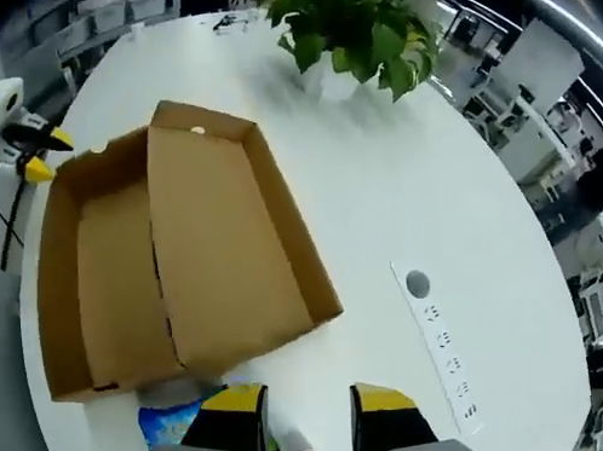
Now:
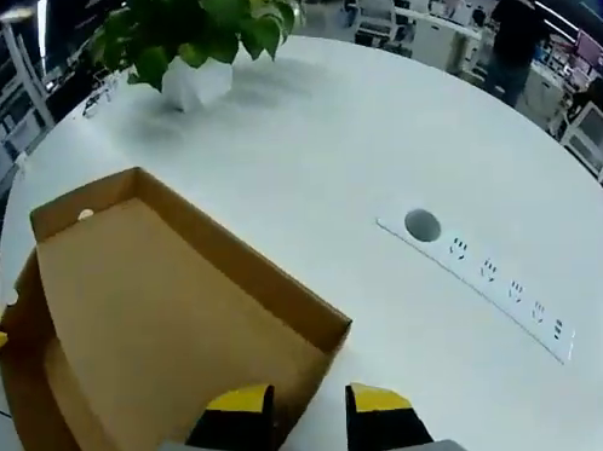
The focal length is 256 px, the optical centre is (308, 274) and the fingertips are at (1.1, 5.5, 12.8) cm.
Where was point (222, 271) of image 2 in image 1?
[278, 235]
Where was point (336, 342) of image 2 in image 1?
[323, 319]
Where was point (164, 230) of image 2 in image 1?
[250, 181]
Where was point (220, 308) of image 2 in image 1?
[264, 264]
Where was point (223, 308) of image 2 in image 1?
[266, 264]
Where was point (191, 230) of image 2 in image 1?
[276, 195]
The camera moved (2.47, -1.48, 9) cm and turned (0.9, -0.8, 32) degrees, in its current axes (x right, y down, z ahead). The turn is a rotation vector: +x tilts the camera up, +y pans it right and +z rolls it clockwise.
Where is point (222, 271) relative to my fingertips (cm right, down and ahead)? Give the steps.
Same point in image 1: (278, 235)
Lens distortion: small
Without the rotation = (278, 235) rotated by (-0.9, 0.8, -32) degrees = (267, 260)
Shift in x = 267 - 222 = 45 px
Pixels from centre = 267 - 308 = -41 px
Depth = (focal length * move right - pixels from centre * move ahead) / shift = (256 * 2.47 - (-41) * 9) / 45 = (632.32 - (-369)) / 45 = 1001.32 / 45 = 22.3 cm
Right of the camera ~ -7.8 cm
Down from the camera ~ -0.3 cm
Offset = (right, down, depth) - fingertips = (-7.8, -0.3, 22.3) - (1.1, 5.5, 12.8) = (-8.9, -5.8, 9.5) cm
Between the fingers? no
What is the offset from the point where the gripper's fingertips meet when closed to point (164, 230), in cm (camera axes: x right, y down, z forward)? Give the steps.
Same point in image 1: (250, 181)
Lens distortion: too large to triangulate
Depth by eye ~ 23.2 cm
Right of the camera ~ -15.0 cm
Down from the camera ~ -4.6 cm
Offset = (right, down, depth) - fingertips = (-15.0, -4.6, 23.2) - (1.1, 5.5, 12.8) = (-16.1, -10.1, 10.4) cm
Between the fingers? no
